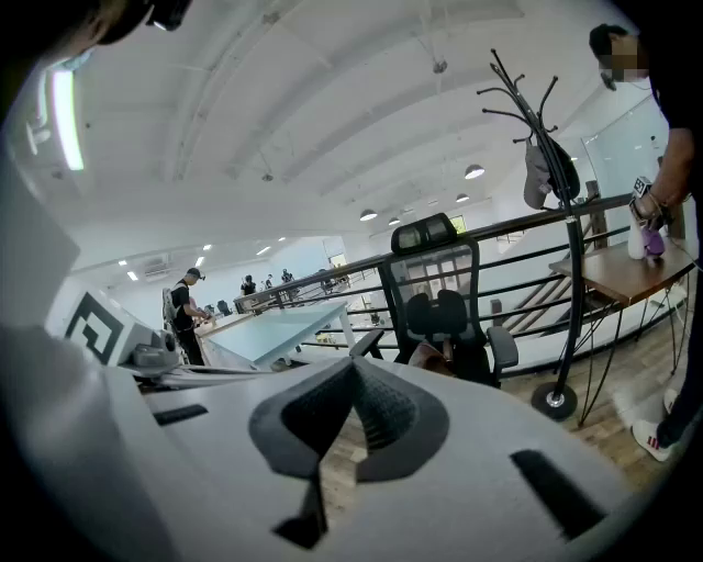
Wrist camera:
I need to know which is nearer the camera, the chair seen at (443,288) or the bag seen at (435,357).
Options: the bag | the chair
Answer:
the bag
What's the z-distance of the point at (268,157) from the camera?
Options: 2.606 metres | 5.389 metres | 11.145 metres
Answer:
2.606 metres
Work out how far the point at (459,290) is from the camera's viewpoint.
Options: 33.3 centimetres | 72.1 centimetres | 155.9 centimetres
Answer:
72.1 centimetres
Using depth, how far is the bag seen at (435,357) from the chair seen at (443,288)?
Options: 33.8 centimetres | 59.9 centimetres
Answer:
33.8 centimetres
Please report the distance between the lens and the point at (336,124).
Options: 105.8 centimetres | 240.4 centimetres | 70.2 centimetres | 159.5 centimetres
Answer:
240.4 centimetres
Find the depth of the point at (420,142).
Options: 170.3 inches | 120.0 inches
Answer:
120.0 inches
